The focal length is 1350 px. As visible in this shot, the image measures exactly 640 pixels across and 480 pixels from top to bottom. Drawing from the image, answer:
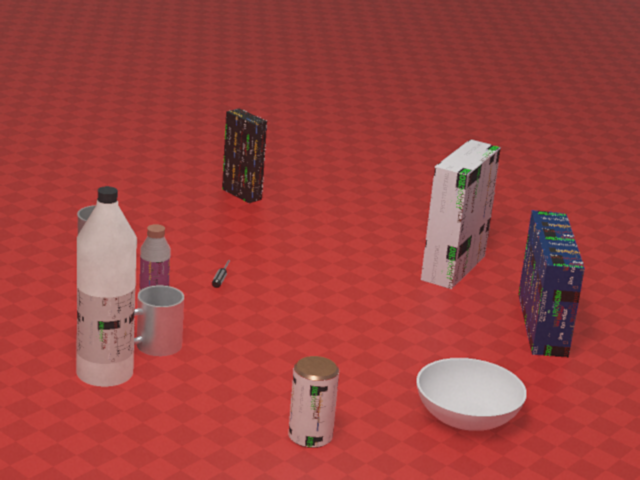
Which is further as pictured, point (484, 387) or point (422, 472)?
point (484, 387)

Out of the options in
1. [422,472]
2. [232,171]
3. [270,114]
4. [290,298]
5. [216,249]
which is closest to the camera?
[422,472]

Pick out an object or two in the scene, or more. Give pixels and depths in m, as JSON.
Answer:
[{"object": "box", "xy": [460, 213], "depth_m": 2.425}, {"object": "can", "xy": [313, 401], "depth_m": 1.945}]

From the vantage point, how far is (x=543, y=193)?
2.943 meters

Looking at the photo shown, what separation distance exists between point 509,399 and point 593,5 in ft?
8.613

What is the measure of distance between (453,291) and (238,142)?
1.859ft

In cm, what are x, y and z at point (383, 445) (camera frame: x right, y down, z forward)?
(9.4, 30.4, 200.5)

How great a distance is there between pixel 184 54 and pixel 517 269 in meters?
1.392

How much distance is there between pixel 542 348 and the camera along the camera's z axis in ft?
7.490

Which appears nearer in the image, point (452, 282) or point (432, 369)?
point (432, 369)

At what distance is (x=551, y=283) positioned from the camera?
223.1 centimetres

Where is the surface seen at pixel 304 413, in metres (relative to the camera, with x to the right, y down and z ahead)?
(-0.022, 0.251, 1.956)

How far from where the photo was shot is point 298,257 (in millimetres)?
2558

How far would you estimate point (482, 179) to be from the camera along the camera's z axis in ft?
8.134

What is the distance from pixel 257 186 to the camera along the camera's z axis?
276.4cm

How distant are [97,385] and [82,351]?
59 millimetres

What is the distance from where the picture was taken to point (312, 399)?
1.943m

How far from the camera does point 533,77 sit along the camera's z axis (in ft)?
12.108
